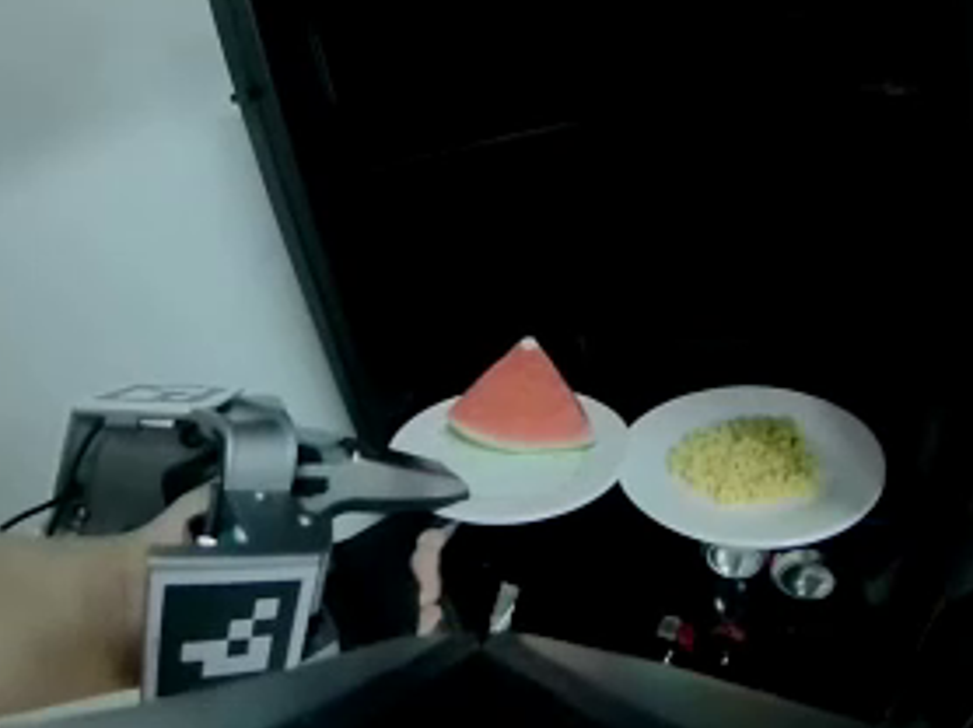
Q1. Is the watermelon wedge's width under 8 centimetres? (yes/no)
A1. Yes

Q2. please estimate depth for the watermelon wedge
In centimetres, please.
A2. 32.2

